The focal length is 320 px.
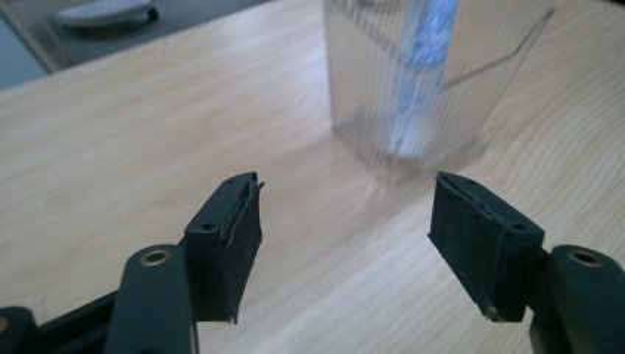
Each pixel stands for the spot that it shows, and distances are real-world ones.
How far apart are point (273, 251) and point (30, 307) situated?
152 mm

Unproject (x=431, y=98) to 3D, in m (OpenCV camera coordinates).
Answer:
(0.067, -0.045, 0.180)

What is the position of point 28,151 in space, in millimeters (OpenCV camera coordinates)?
(-249, -23, 278)

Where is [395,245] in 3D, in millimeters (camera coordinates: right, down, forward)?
(55, 45, 213)

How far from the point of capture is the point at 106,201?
243 mm

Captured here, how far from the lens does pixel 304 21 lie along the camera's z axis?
1.301 feet

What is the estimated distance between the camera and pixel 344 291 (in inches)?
7.70

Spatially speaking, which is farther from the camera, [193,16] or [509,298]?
[193,16]

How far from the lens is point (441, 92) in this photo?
7.06 inches

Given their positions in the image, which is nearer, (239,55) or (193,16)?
(239,55)

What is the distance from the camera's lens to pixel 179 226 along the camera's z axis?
0.745ft

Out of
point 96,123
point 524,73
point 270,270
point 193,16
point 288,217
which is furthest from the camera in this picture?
point 193,16

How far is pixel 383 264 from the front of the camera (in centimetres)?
20.5

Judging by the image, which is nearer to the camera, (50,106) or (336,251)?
(336,251)

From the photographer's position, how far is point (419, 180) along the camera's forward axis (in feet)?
0.799

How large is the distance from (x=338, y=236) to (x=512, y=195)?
0.434 feet

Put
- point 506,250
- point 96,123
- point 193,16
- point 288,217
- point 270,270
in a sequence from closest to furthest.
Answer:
point 506,250 → point 270,270 → point 288,217 → point 96,123 → point 193,16

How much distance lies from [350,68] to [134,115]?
0.214m

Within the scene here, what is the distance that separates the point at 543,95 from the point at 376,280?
0.247 meters

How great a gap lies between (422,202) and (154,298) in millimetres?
206

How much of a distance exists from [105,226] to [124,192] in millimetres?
30

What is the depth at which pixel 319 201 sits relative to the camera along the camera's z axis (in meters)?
0.236

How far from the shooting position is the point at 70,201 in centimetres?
24.4
